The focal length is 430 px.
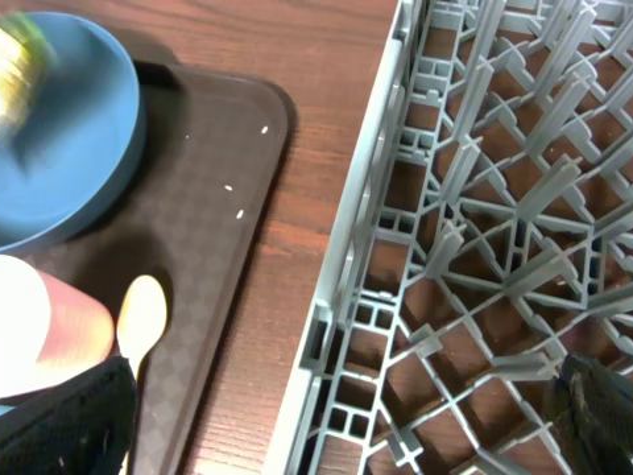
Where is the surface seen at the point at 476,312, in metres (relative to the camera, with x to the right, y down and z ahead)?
(0.102, 0.047, 0.268)

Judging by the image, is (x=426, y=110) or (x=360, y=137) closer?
(x=360, y=137)

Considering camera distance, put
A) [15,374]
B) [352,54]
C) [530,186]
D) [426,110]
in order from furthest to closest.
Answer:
[352,54]
[426,110]
[530,186]
[15,374]

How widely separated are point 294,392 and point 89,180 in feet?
0.855

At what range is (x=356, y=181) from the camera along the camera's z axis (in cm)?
21.9

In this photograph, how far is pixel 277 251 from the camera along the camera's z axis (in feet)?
1.041

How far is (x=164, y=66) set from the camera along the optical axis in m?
0.363

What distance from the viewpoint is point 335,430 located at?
259mm

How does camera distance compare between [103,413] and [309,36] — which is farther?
[309,36]

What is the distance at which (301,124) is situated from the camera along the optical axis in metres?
0.350

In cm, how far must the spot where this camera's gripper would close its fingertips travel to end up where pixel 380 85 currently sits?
18.6

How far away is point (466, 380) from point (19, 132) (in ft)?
1.331

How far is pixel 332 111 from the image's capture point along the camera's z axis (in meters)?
0.352

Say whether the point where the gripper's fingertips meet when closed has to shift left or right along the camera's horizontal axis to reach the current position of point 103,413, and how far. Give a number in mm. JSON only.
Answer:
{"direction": "left", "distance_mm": 45}

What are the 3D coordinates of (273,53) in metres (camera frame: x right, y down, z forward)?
(-0.037, -0.162, 0.377)

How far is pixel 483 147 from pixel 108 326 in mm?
299

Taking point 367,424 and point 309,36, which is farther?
point 309,36

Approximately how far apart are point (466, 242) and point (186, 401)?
215 millimetres

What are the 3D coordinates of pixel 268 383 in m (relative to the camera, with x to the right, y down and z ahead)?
(-0.032, 0.098, 0.289)

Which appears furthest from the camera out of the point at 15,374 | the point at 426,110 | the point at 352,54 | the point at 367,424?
the point at 352,54

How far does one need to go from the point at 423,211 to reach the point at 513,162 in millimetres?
77

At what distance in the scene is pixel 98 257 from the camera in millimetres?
329

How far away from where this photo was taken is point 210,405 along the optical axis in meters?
0.287

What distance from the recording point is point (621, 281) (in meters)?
0.272

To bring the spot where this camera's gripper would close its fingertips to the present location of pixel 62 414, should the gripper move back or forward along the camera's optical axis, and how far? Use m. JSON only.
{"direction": "back", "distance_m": 0.024}

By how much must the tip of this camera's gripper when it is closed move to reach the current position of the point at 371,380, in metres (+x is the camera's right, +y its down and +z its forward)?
(0.030, 0.055, 0.172)

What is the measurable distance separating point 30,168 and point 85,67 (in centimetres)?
9.4
